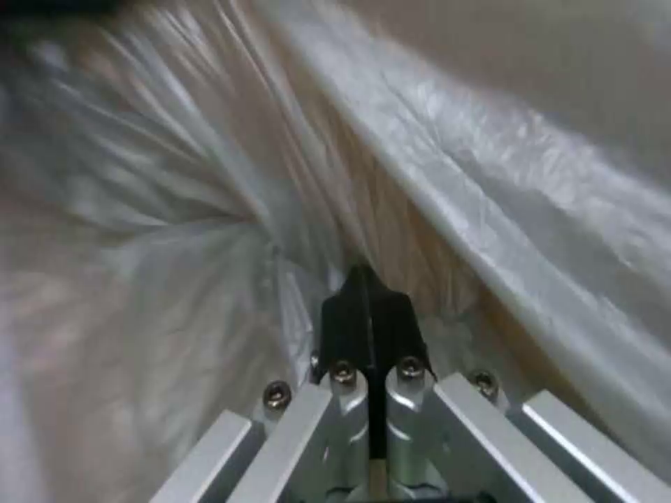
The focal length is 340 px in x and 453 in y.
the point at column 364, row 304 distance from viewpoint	114mm.
